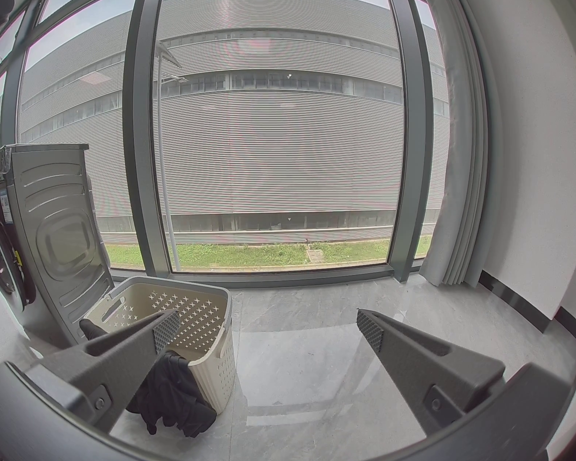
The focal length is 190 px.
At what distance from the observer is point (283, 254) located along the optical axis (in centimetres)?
112.6

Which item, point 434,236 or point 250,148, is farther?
point 434,236

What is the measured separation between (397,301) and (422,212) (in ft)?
1.707

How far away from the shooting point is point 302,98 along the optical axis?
82.7 centimetres

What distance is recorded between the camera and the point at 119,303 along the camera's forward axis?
0.454 m

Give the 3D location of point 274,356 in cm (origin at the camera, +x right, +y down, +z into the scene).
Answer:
(-4.1, 49.5, 67.5)

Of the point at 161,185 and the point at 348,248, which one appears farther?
the point at 348,248

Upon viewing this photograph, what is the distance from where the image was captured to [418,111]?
0.830m

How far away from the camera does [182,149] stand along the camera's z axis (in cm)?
81.8

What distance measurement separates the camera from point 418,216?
992 millimetres

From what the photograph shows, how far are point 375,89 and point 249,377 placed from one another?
1473 millimetres

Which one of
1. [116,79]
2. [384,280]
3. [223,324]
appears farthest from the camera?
[384,280]

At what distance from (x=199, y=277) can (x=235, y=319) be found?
379mm

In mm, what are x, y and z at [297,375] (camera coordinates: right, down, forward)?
(47, 526, 601)

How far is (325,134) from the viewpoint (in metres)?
0.915

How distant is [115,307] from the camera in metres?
0.435

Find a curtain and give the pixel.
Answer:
[456,153]

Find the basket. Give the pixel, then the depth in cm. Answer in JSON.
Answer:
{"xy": [193, 322], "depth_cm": 56.3}

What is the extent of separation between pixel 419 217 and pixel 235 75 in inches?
48.84
